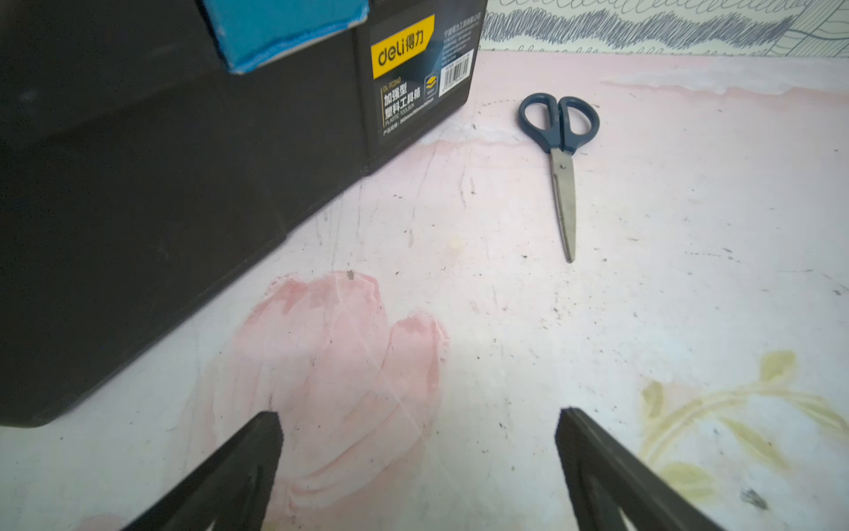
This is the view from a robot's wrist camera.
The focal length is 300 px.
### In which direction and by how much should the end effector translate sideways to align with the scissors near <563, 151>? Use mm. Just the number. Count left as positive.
-116

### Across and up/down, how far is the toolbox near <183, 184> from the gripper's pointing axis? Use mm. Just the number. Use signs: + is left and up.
(90, 60)

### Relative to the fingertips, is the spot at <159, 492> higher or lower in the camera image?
lower

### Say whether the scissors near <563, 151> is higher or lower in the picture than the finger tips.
higher

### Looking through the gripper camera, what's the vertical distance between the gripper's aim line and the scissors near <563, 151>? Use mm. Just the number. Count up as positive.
52

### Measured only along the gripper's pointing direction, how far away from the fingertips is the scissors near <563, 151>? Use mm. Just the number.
186

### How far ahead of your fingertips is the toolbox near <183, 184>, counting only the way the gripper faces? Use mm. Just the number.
52

